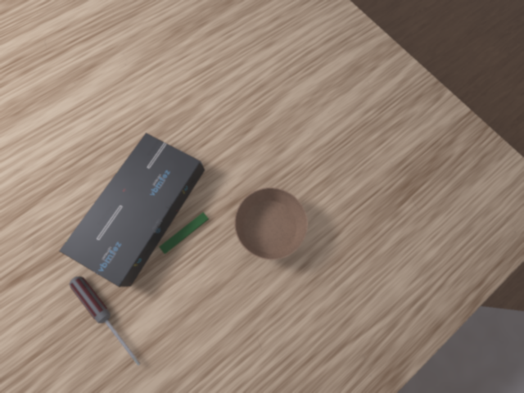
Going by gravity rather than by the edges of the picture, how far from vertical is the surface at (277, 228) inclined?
90°

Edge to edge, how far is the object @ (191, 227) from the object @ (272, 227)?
0.04 meters

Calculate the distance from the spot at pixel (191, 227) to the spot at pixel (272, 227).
0.10 meters

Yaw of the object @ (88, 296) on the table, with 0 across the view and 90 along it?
46°

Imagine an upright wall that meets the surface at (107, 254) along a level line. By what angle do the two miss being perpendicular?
0°

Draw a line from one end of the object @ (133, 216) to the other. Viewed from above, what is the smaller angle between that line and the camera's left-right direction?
62°

